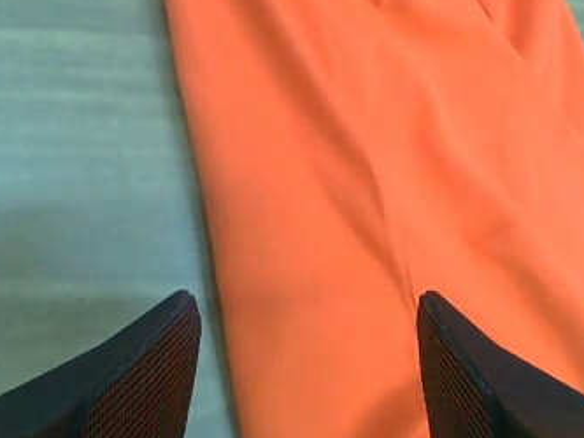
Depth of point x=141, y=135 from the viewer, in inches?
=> 9.5 in
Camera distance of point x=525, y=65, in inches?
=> 11.6 in
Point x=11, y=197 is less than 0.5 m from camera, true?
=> Yes
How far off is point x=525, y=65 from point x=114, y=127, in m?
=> 0.175 m
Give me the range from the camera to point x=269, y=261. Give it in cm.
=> 24.0 cm
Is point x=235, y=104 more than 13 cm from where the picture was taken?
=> Yes
